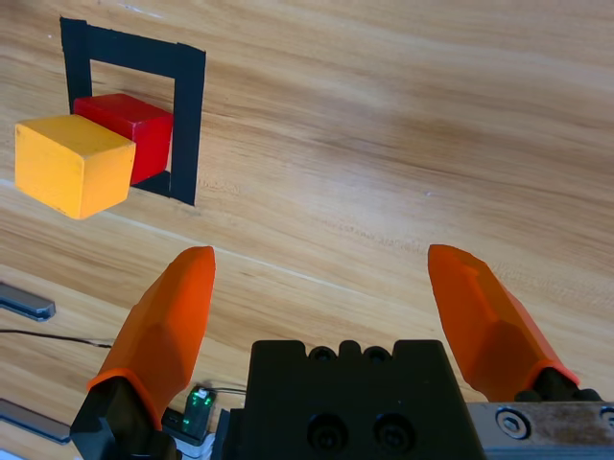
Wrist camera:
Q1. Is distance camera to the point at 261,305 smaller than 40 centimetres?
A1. yes

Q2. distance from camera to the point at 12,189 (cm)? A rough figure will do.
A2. The depth is 31 centimetres.

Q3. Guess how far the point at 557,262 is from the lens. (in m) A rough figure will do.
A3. I'd estimate 0.22 metres.

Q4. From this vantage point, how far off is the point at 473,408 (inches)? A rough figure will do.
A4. Around 3 inches.

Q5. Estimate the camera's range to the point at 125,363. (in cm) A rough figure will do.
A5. Approximately 9 centimetres.

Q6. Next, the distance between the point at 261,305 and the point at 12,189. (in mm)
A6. 230 millimetres or so.

